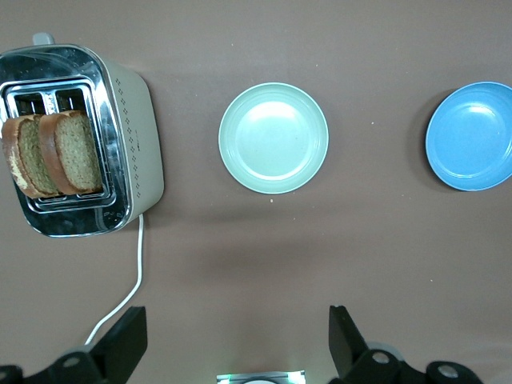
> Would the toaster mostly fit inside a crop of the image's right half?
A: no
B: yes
A
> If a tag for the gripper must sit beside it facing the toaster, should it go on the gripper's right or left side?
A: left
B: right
A
